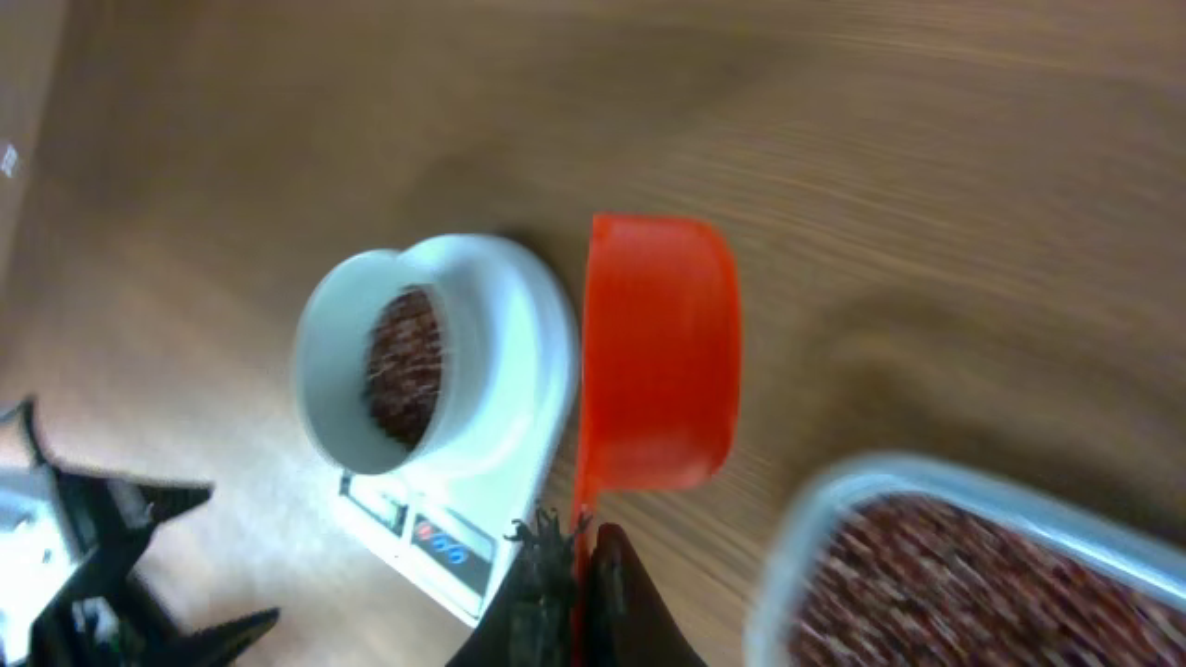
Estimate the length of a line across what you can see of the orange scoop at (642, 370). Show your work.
Physical span ≈ 2.7 cm
Edge pixels: (582, 367), (738, 375)
Span in pixels = sqrt((738 - 582)^2 + (375 - 367)^2) = 156 px
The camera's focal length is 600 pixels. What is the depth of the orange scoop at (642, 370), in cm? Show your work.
Depth = focal length * physical span / span in pixels = 600 * 2.7 / 156 = 10.4 cm
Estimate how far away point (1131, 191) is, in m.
0.235
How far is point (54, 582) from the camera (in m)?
0.243
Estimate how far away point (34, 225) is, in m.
0.776
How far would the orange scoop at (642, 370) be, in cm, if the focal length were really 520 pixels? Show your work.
Depth = focal length * physical span / span in pixels = 520 * 2.7 / 156 = 9.0 cm
